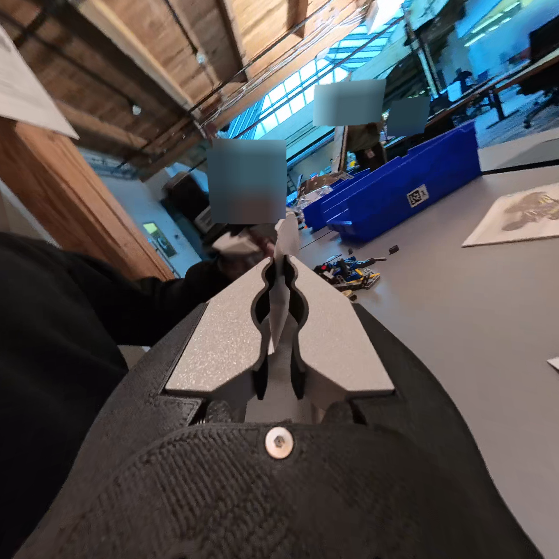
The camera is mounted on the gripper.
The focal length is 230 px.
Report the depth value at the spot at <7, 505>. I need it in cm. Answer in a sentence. Measured from the camera, the spot at <7, 505> is 16.6 cm away.
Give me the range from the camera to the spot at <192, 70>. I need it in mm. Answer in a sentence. From where the picture was taken, the spot at <192, 70> is about 3881 mm away.
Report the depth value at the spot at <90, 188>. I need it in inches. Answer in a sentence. From where the picture was taken, the spot at <90, 188> is about 31.1 in away.
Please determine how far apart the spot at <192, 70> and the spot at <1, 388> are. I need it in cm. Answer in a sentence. The straight-line distance between the spot at <192, 70> and the spot at <1, 388> is 525.9 cm.
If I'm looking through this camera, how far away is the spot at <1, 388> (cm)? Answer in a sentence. The spot at <1, 388> sits 20.1 cm from the camera.
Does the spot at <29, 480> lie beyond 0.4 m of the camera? no
